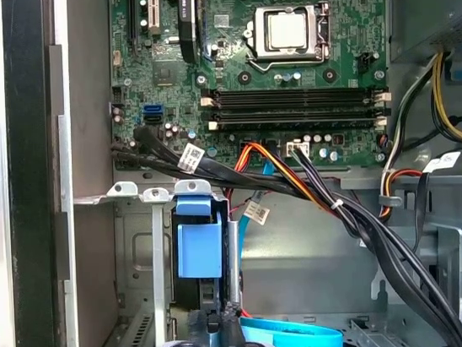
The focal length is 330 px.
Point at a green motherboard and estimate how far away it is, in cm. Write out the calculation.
Pixel: (151, 70)
Edge pixels: (112, 78), (386, 78)
Span in the image = 386 - 112 = 274 px
Actual span ~ 24.3 cm
Distance = focal length * actual span / span in the image = 330 * 24.3 / 274 = 29.3 cm
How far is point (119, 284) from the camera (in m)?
0.317
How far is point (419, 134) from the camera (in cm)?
29.8
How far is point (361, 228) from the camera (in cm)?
23.8
